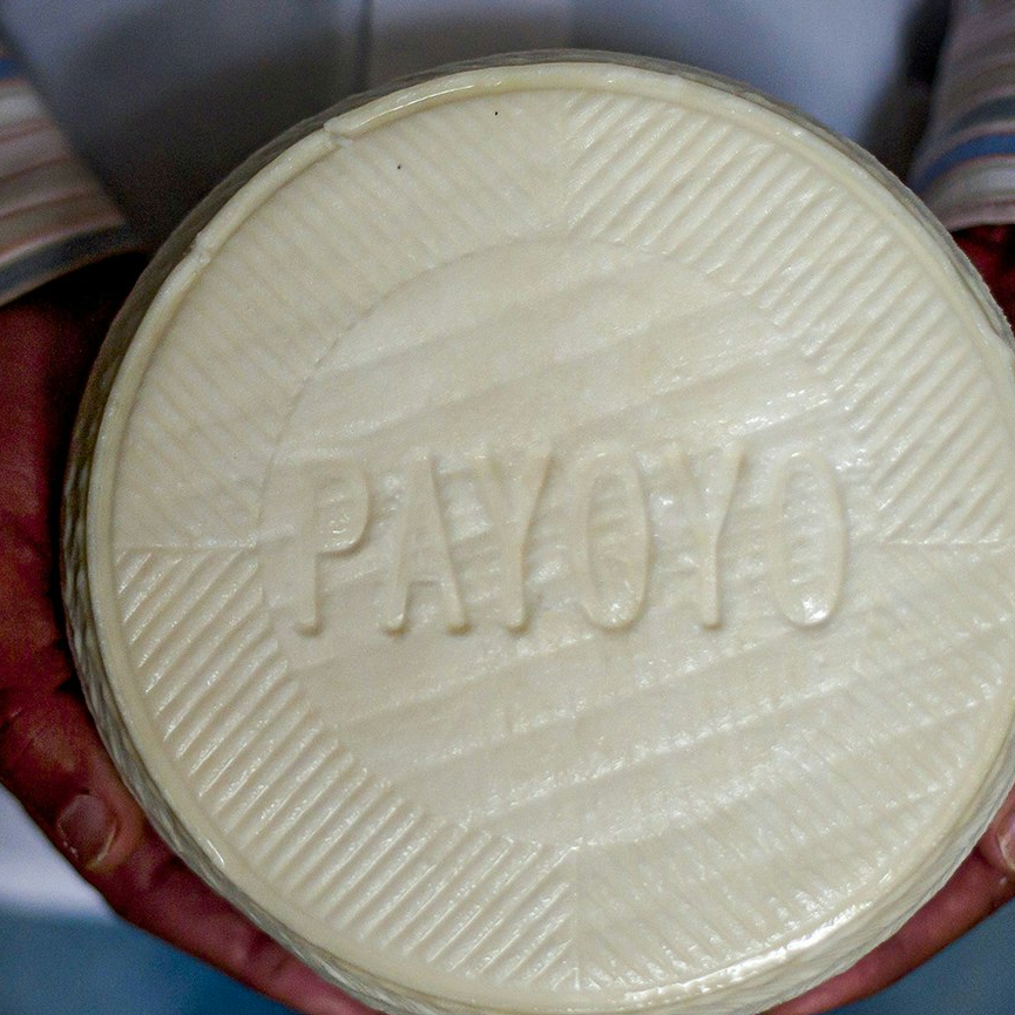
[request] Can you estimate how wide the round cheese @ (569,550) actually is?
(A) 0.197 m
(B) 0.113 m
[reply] A
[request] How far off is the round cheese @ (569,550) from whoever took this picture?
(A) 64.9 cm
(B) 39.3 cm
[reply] B
